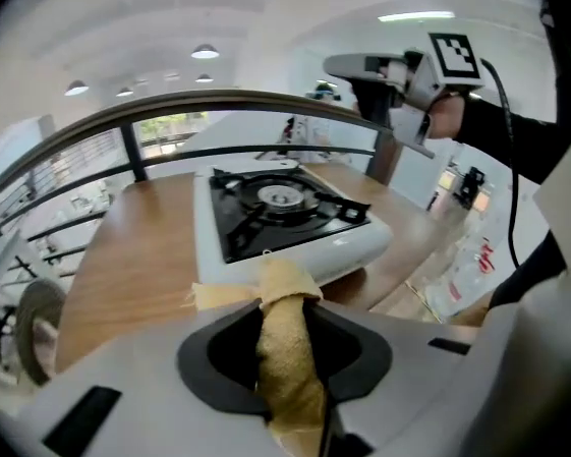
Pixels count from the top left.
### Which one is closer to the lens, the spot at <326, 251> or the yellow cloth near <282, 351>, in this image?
yellow cloth near <282, 351>

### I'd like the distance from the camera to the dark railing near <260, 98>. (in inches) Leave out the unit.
19.0

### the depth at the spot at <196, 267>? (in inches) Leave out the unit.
8.3

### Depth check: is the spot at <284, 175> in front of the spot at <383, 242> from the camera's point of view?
no

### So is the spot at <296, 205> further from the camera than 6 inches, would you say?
yes

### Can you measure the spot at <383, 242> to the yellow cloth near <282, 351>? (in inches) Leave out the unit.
7.6

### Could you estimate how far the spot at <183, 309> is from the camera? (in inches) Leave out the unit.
6.3

